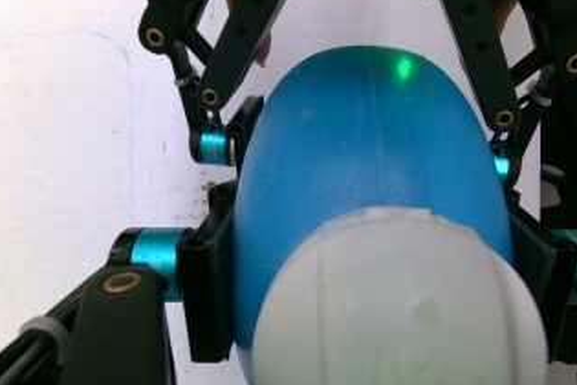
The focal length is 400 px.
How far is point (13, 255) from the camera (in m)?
0.303
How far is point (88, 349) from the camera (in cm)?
5.7
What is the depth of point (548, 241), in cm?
8.0
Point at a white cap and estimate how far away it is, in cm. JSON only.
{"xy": [400, 336], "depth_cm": 5.3}
